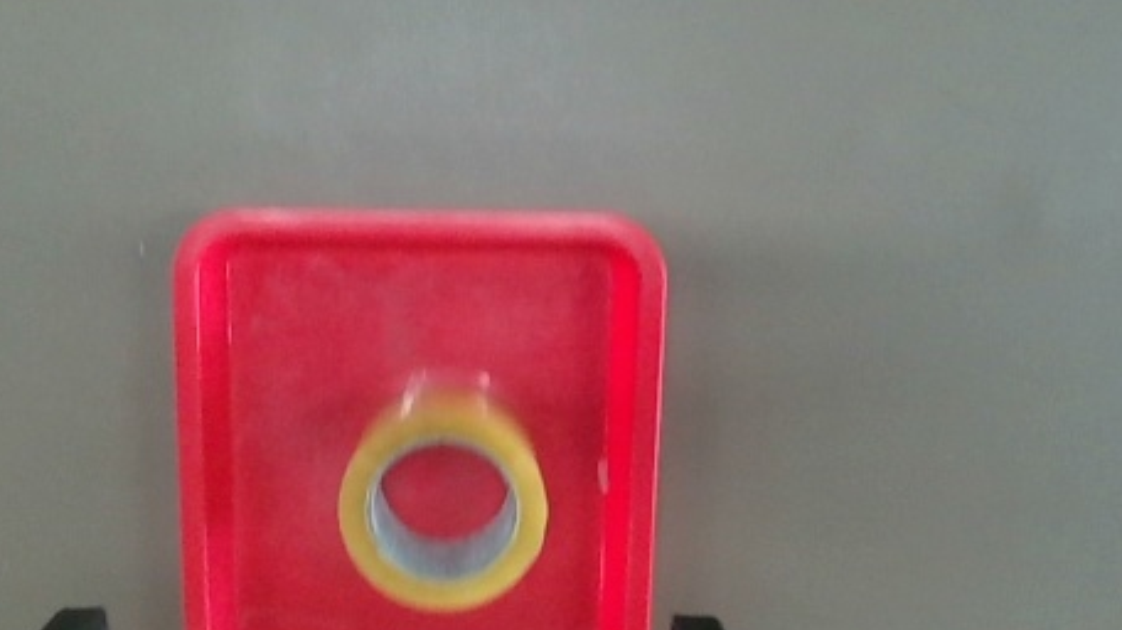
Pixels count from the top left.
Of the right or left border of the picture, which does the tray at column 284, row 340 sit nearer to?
Left.
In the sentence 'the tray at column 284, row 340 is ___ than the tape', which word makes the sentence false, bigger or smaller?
Smaller.
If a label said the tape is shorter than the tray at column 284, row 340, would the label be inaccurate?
No.
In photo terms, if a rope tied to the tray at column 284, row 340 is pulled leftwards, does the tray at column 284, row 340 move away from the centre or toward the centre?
Away from the centre.
